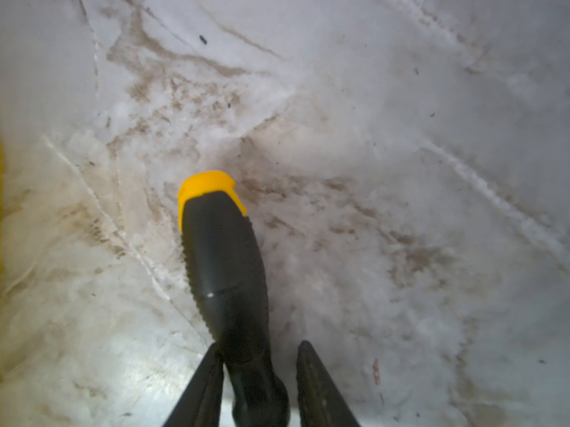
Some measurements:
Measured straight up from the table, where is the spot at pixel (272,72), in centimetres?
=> It's 0.0 centimetres up.
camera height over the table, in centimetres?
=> It's 9.8 centimetres up.
